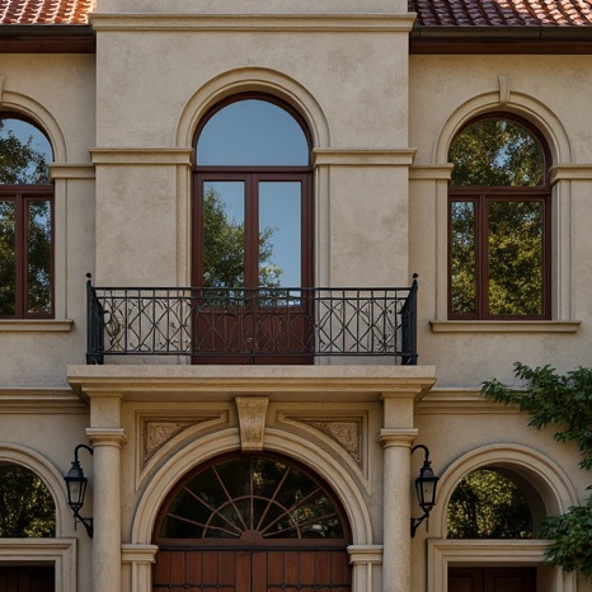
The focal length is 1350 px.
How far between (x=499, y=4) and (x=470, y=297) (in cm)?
387

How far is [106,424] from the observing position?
51.1 ft

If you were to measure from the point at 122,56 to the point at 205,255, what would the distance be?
262 centimetres

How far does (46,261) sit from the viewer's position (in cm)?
1676

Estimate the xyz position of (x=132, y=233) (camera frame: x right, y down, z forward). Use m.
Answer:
(-1.96, -0.75, 16.07)

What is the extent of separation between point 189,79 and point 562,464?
648 centimetres

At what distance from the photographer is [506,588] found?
57.2 ft

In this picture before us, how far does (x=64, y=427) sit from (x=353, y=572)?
3875mm

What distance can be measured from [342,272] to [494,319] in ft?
6.99

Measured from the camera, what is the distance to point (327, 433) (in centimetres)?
1613

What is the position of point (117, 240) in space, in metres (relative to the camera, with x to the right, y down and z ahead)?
(-2.14, -0.66, 16.05)

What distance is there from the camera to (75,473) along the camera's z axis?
15734mm

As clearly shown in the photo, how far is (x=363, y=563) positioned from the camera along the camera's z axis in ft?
52.0

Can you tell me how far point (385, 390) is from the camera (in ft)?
51.1

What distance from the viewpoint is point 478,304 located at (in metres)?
16.9

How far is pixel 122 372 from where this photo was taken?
15.3 meters

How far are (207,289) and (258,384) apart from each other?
126 centimetres

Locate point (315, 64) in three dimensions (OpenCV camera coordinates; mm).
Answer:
(239, -2823, 16377)
